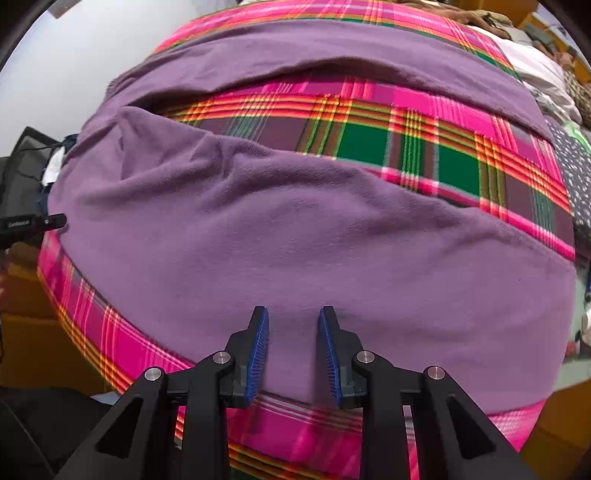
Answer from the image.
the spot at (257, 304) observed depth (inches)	5.1
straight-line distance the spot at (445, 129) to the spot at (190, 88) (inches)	9.8
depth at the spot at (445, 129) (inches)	5.4
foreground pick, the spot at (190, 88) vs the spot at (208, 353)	spot at (208, 353)
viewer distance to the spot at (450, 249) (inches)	4.5
